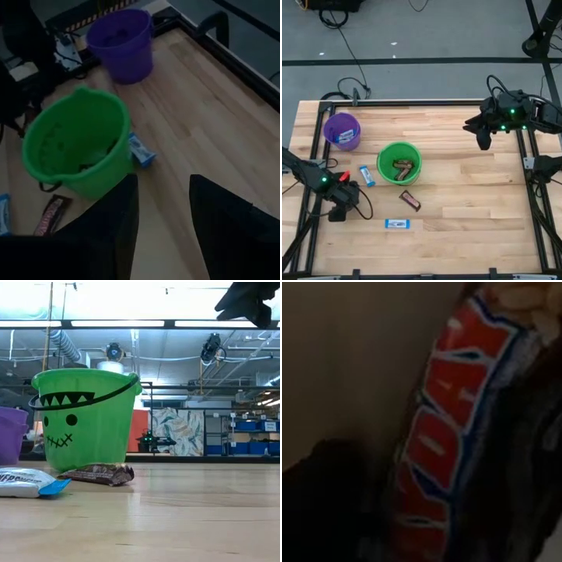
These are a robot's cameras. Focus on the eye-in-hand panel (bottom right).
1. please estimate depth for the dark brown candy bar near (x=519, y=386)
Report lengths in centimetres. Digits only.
8
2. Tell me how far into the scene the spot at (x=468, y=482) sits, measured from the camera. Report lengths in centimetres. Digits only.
8
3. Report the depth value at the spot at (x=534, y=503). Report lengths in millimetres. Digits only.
89
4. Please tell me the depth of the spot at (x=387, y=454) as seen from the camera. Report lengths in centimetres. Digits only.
11
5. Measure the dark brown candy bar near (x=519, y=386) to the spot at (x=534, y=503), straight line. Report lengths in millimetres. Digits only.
23
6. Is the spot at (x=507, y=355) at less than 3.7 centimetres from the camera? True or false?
false
